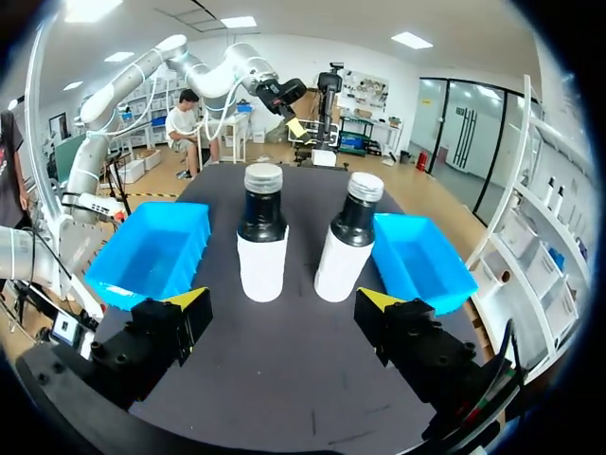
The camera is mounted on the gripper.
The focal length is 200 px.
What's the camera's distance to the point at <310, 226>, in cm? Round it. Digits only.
46
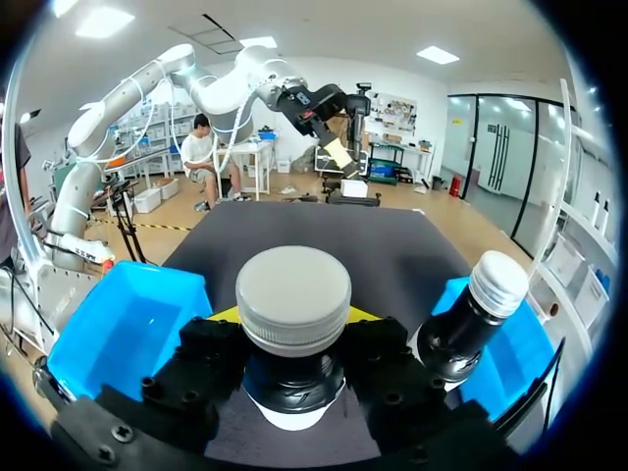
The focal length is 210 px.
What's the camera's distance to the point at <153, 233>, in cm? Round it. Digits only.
181
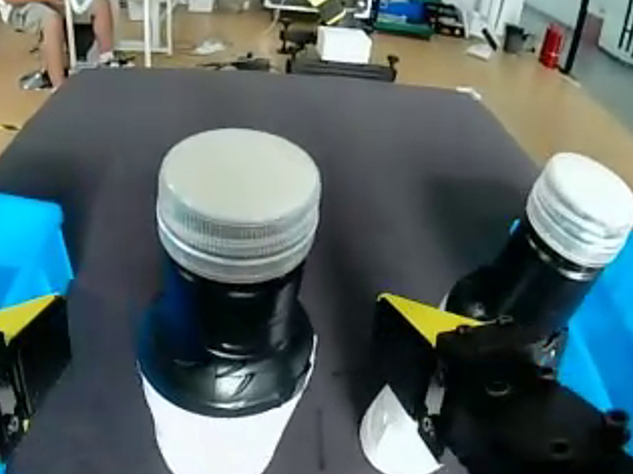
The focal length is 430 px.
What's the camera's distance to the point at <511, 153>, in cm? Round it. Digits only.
55
